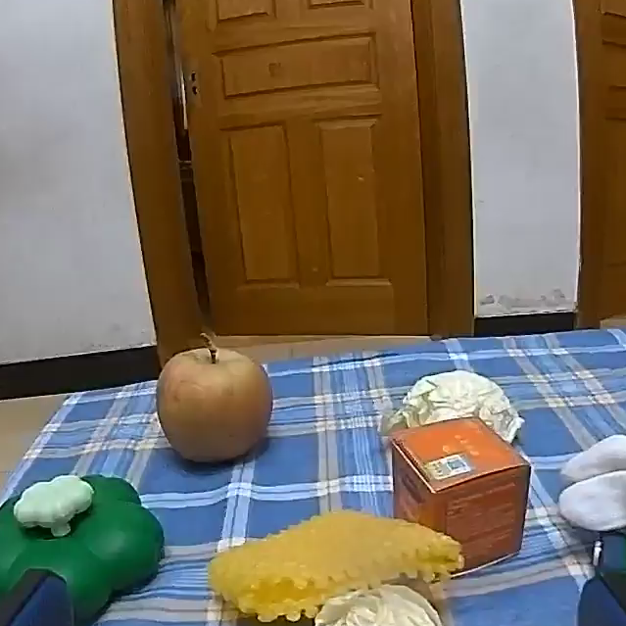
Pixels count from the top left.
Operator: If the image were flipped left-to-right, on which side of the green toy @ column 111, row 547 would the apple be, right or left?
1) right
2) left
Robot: 2) left
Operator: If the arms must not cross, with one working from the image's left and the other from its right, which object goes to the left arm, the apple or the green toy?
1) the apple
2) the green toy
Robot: 2) the green toy
